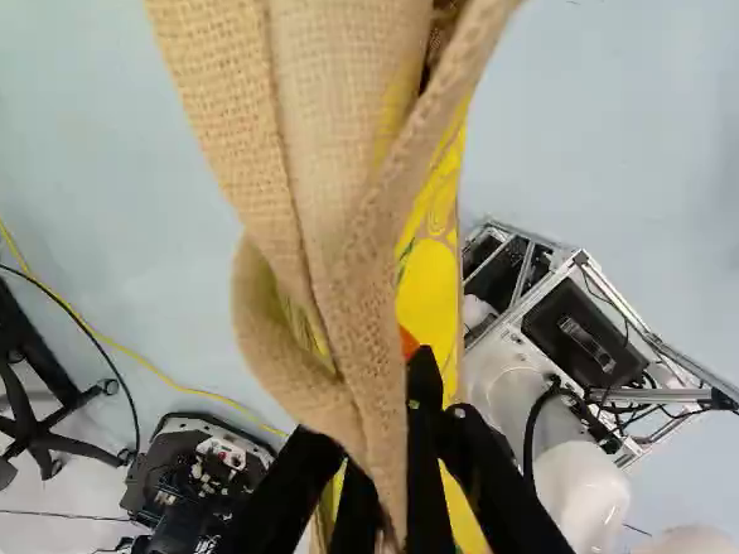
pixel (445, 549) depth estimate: 3.1 inches
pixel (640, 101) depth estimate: 34.9 inches
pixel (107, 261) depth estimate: 44.2 inches
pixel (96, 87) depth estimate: 37.2 inches
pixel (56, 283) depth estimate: 45.4 inches
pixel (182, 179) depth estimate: 40.4 inches
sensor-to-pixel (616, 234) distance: 39.8 inches
